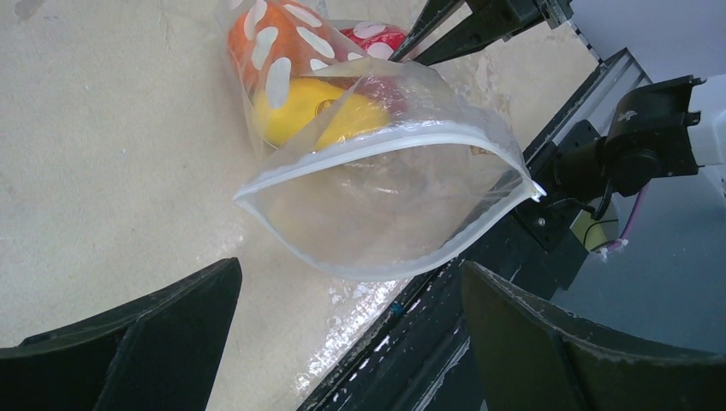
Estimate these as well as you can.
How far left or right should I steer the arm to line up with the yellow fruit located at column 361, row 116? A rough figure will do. right: 4 millimetres
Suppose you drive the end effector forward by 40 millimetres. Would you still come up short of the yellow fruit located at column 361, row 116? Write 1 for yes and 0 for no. 1
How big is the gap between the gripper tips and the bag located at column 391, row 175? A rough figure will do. 230 millimetres
